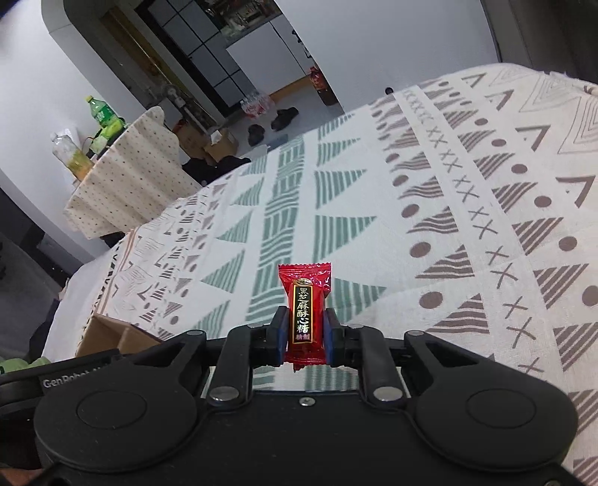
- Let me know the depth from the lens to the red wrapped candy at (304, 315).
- 0.133 meters
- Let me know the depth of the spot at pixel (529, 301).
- 0.145 meters
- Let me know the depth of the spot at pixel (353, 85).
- 1.222 meters
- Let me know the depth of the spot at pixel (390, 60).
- 1.086 meters
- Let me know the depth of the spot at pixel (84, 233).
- 0.788 meters
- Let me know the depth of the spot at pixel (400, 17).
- 0.896 meters
